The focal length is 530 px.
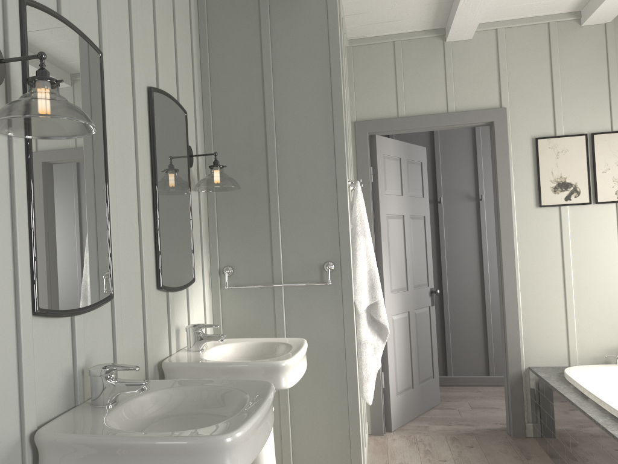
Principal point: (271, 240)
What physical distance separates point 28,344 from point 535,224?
3.24 meters

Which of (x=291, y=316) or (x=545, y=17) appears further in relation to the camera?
(x=545, y=17)

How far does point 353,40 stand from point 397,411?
2652mm

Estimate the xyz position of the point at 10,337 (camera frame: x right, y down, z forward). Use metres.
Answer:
(-0.64, 0.24, 1.30)

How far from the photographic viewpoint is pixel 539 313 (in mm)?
3533

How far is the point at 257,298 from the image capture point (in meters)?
2.85

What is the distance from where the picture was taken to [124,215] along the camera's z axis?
6.32ft

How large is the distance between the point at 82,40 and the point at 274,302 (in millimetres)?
1623

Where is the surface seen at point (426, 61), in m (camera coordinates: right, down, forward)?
(1.07, -1.23, 3.68)

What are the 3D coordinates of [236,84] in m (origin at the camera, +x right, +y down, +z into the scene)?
(-0.19, -0.84, 2.89)

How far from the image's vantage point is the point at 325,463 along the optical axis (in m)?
2.78

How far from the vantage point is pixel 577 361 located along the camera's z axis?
3481 millimetres

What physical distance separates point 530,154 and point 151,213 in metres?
2.65

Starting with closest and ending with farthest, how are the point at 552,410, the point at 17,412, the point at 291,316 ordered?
the point at 17,412 → the point at 291,316 → the point at 552,410

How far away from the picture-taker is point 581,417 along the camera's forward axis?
8.67 ft

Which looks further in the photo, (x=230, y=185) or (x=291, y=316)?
(x=291, y=316)

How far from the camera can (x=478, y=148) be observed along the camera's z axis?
15.9ft

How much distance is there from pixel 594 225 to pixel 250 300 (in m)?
2.34

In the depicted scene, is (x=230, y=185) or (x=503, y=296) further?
(x=503, y=296)

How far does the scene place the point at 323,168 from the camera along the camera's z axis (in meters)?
2.79

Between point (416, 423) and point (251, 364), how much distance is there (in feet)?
7.72

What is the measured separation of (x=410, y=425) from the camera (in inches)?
153

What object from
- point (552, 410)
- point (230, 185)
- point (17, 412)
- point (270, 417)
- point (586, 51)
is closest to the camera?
point (17, 412)
